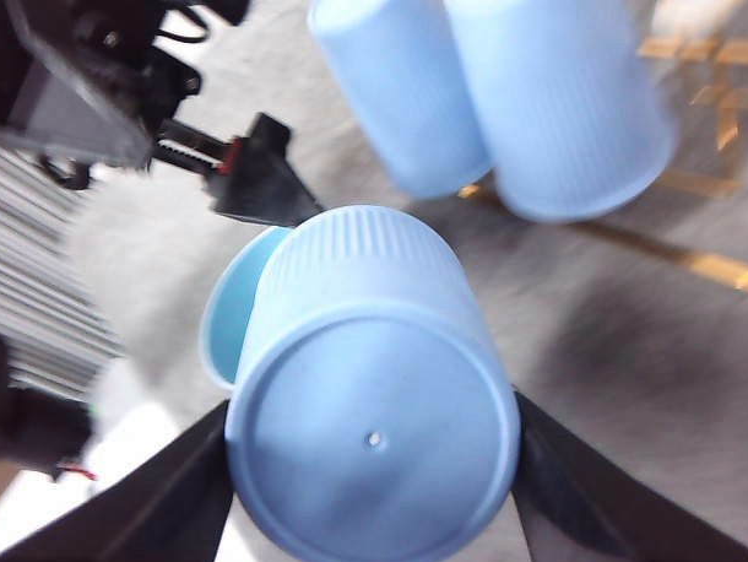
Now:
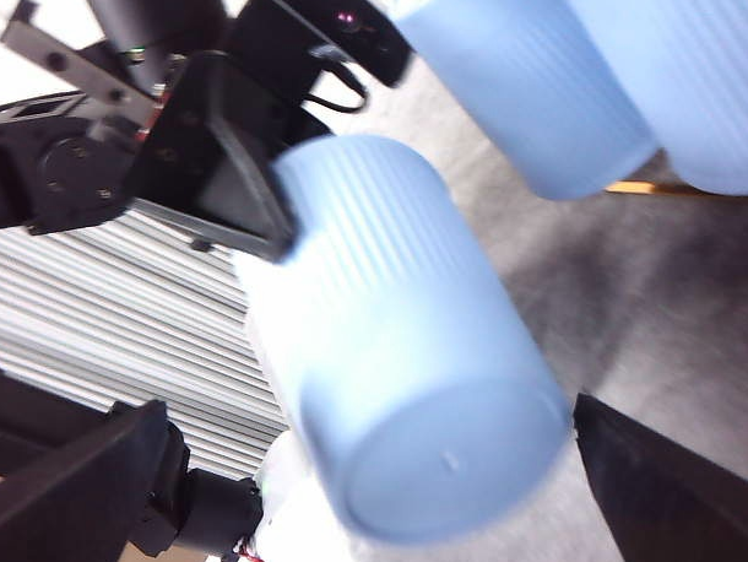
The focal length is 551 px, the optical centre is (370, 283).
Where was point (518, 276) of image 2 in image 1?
hidden
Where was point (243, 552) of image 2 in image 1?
[67, 467]
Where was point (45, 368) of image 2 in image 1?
out of view
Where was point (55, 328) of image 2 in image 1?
out of view
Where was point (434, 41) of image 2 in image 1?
[363, 59]
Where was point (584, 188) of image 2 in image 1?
[441, 190]
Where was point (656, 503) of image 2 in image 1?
on the gripper
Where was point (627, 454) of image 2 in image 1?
on the gripper
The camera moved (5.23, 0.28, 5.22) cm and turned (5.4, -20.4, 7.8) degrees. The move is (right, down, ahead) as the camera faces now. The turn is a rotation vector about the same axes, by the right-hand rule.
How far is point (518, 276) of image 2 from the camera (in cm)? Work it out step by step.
Same point in image 1: hidden, so can't triangulate
Depth: about 32.5 cm
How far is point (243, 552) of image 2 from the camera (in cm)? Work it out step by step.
Same point in image 1: (67, 467)
Lens distortion: small
Without the rotation = (67, 467) rotated by (-5.4, 20.4, -7.8) degrees = (310, 527)
Disparity in x = 310 - 243 = 67 px
Pixels from centre = 310 - 370 = -60 px
Depth = (focal length * move right - pixels from centre * move ahead) / disparity = (551 * 5.23 - (-60) * 5.22) / 67 = (2881.73 - (-313.2)) / 67 = 3194.93 / 67 = 47.7 cm
